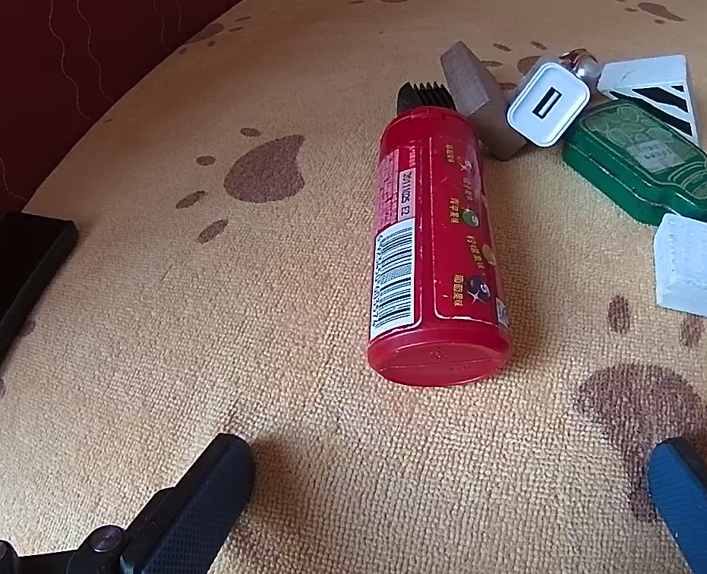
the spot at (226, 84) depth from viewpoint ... 10.0 inches
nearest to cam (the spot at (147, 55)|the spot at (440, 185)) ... the spot at (440, 185)
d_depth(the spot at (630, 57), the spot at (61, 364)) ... 3.1 inches
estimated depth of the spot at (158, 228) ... 7.1 inches
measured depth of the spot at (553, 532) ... 3.6 inches
